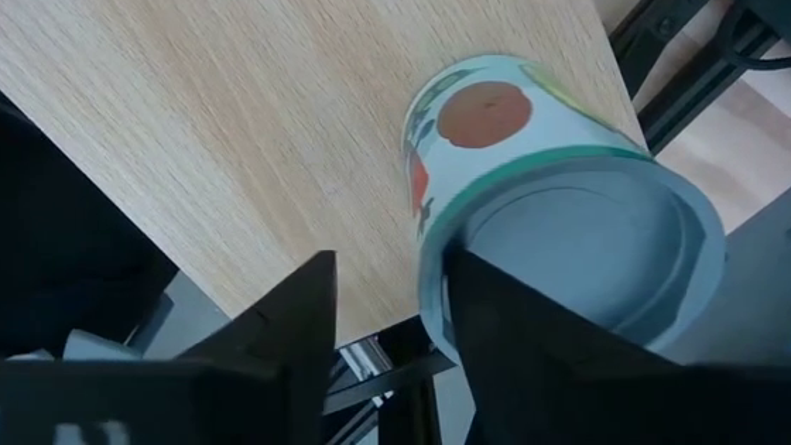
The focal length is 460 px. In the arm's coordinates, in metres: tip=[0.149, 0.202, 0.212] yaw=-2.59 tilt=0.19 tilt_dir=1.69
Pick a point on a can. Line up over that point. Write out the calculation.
Can: pixel (537, 198)
Spot straight below the gripper: (399, 148)
Gap right in the image ≈ 0.031 m
Gap up in the image ≈ 0.016 m, after correcting for the viewing angle (in raw pixels, the point is below the landing spot)
Image right, in the arm's axes = (cos(yaw), sin(yaw)) = (cos(-2.59), sin(-2.59)) = (-0.852, -0.524)
Image up, in the arm's axes = (-sin(yaw), cos(yaw)) = (0.524, -0.852)
Move = gap right · image right + gap up · image up = 0.031 · (-0.852, -0.524) + 0.016 · (0.524, -0.852) = (-0.018, -0.030) m
New position = tip + move = (0.149, 0.202) + (-0.018, -0.030) = (0.131, 0.172) m
Distance to move = √((-0.018)² + (-0.030)²) = 0.035 m
Already lined up (within 0.02 m)? 0.035 ≥ 0.02, so no
